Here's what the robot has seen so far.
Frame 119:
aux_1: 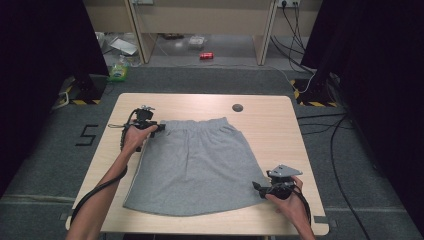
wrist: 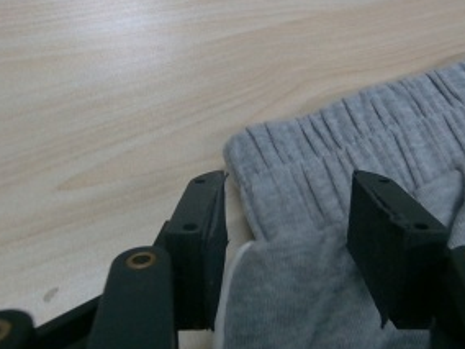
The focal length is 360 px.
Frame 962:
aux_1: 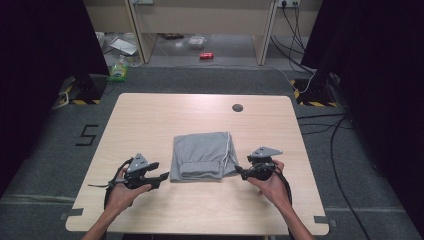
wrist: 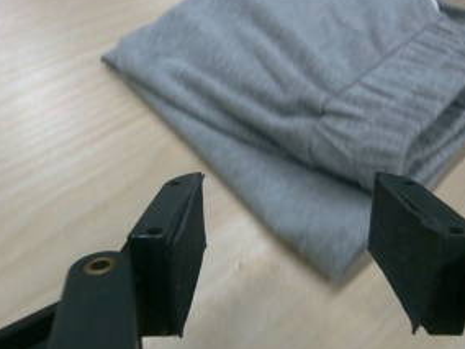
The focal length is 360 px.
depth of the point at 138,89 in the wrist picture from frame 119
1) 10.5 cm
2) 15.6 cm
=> 2)
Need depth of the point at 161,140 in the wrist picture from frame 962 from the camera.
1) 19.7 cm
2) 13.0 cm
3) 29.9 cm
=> 1)
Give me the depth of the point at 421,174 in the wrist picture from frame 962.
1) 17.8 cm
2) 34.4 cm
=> 1)
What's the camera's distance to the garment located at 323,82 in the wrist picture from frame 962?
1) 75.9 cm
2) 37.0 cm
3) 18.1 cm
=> 3)
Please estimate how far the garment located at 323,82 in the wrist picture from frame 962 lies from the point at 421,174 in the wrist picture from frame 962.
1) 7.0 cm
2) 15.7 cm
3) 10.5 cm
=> 1)
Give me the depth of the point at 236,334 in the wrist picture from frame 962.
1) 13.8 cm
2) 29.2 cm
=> 1)
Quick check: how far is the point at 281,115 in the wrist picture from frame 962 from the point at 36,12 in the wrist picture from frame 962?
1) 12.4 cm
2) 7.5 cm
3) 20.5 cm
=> 3)
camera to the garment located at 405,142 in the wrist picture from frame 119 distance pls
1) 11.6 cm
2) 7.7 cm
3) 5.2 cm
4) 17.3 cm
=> 1)
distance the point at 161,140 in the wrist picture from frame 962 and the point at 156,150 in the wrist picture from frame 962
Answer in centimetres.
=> 0.7 cm.
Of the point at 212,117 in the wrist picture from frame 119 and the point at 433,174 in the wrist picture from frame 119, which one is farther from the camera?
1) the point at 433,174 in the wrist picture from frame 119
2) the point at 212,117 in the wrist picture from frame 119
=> 2)
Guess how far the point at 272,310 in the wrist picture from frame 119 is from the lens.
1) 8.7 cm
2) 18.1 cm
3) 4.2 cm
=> 1)
